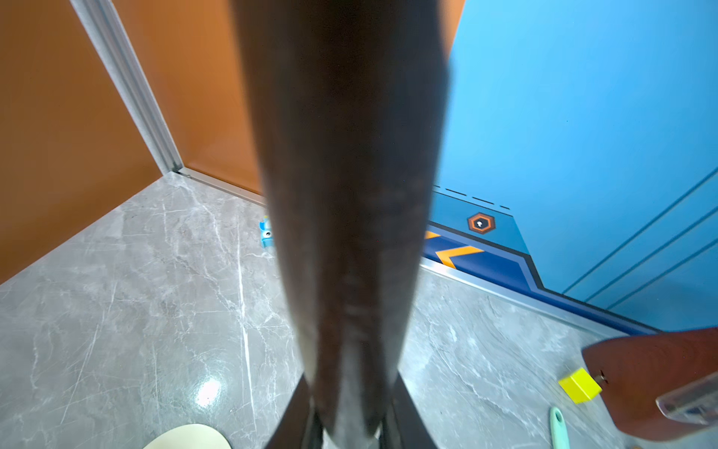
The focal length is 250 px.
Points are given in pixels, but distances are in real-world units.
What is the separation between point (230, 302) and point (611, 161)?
588 millimetres

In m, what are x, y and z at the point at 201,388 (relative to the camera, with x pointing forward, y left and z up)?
(0.346, 0.206, -0.217)

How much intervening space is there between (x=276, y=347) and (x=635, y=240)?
0.558 m

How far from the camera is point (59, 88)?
1.472 feet

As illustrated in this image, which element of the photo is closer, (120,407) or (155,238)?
(120,407)

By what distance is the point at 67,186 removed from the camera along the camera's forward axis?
498 mm

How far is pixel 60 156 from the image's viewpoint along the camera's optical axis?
0.476 metres

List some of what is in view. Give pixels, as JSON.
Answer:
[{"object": "blurred dark handle", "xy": [350, 194]}, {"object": "blue toy", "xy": [266, 232]}]

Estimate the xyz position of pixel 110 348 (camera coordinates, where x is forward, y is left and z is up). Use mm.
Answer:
(370, 355, -177)

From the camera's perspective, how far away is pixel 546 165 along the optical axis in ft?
1.161

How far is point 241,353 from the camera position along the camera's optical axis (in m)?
0.379

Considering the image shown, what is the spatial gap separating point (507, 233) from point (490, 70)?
0.253m

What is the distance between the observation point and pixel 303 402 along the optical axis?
0.225 ft

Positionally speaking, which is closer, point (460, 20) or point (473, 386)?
point (460, 20)

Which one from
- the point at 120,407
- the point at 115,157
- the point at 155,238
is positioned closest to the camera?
the point at 120,407

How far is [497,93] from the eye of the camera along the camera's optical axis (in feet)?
1.069

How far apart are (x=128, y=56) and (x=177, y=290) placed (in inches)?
17.77

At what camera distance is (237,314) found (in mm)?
417
